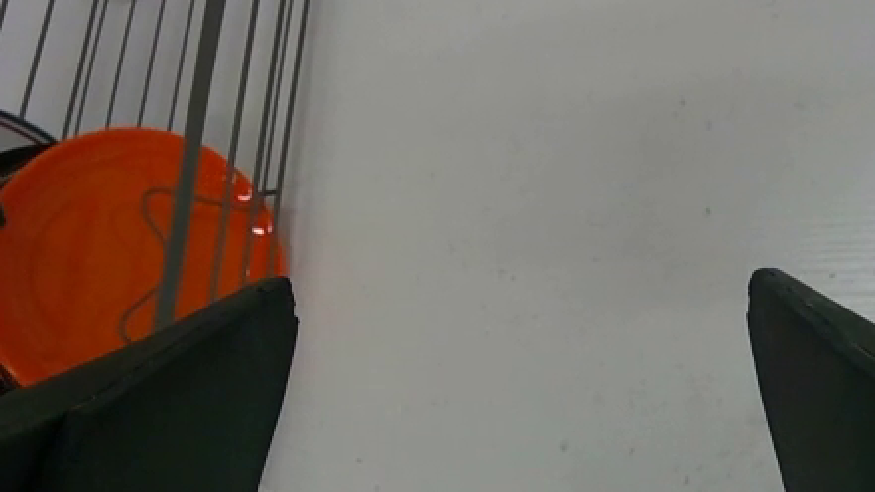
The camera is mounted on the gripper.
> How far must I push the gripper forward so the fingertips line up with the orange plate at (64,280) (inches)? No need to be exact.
5 in
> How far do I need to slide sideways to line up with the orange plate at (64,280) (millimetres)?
230 mm left
